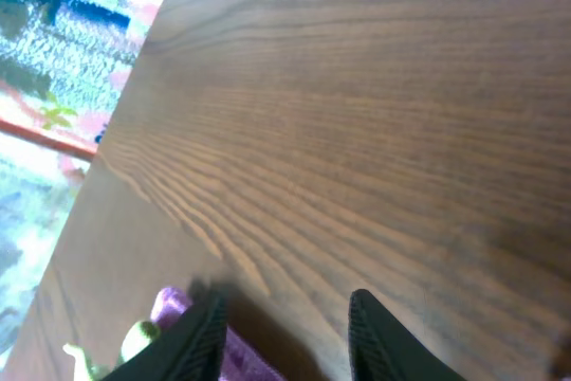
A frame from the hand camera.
Input: Does the purple cloth located at <243, 365> lie left or right of the jaws?
Output: left
Input: How big a vertical shift, in the end effector's frame, aims the gripper at the purple cloth located at <243, 365>? Roughly is fine.
Output: 113 mm down
Input: By how much should the gripper move forward to bring its tips level with the purple cloth located at <243, 365>? Roughly is fine.
Output: roughly 73 mm
